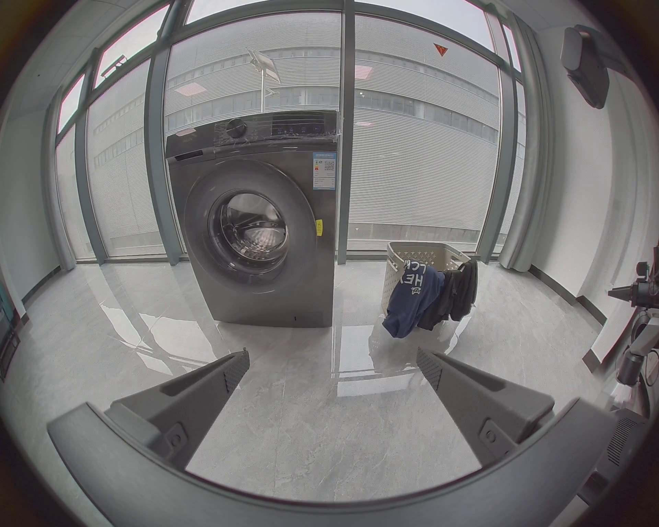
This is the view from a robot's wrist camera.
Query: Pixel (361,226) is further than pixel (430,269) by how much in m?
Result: 0.797 m
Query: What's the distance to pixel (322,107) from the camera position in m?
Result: 0.957 m
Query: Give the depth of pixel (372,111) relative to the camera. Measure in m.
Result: 0.998 m
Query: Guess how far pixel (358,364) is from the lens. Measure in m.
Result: 0.639 m
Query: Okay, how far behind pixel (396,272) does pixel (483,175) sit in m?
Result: 0.491 m
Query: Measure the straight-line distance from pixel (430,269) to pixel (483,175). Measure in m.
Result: 1.452 m
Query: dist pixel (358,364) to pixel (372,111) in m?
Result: 1.520 m
